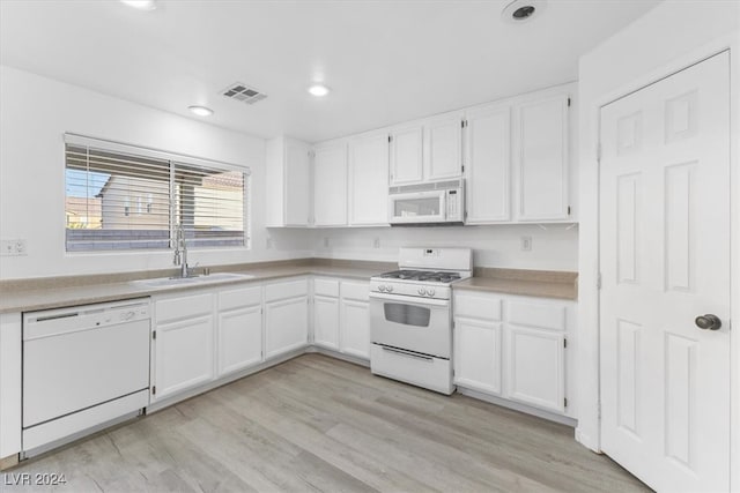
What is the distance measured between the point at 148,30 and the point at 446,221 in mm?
2443

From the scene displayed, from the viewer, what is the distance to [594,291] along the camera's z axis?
2.00 m

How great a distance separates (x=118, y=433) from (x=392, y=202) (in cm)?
278

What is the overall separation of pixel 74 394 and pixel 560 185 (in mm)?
3585

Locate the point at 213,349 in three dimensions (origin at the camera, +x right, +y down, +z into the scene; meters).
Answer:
(-1.32, 0.86, 2.76)

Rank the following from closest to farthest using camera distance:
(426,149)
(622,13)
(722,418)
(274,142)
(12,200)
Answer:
(722,418) → (622,13) → (12,200) → (426,149) → (274,142)

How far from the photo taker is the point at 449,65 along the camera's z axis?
7.28 ft

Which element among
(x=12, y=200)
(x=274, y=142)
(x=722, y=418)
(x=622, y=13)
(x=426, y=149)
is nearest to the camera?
(x=722, y=418)

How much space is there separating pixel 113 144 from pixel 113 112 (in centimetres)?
26

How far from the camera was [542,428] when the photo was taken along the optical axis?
87.9 inches

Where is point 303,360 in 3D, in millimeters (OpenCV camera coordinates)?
(-707, 1217, 3492)

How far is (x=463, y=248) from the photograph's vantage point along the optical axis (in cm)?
317

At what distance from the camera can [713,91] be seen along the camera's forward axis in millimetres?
1379

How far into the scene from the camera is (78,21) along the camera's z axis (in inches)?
68.8

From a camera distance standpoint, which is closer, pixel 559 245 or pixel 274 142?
pixel 559 245

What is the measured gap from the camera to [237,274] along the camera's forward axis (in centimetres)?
338

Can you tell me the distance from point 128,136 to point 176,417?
229 cm

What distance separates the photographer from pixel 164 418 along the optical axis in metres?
2.36

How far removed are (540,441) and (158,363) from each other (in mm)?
2691

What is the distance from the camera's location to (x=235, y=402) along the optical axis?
2.60 m

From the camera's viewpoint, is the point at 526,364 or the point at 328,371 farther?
the point at 328,371

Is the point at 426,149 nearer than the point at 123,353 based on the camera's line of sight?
No

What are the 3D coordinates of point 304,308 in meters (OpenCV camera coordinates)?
(-0.71, 0.68, 3.58)
